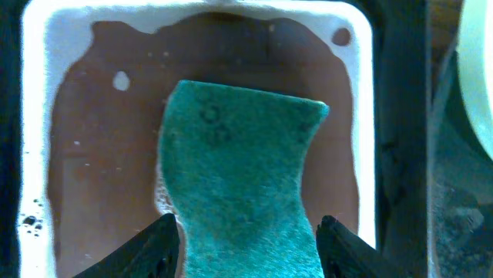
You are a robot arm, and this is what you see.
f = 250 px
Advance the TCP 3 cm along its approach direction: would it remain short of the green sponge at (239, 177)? No.
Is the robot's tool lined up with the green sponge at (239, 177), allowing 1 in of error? Yes.
